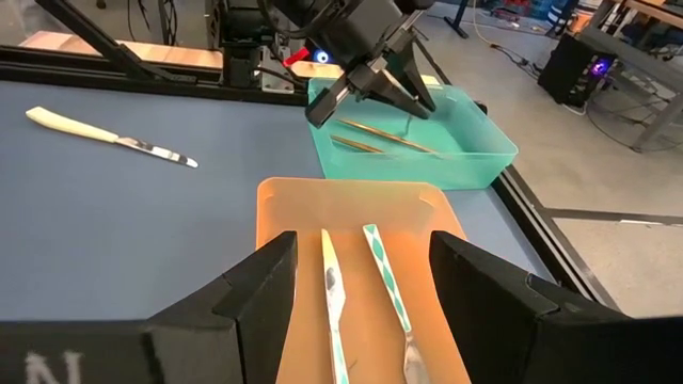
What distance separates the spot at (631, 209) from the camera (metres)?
2.0 m
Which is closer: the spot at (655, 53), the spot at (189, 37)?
the spot at (189, 37)
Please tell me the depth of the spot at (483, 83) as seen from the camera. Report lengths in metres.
3.0 m
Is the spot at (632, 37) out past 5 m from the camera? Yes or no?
no
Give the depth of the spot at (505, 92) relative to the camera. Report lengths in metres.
3.0 m
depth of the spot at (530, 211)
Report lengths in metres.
0.4 m
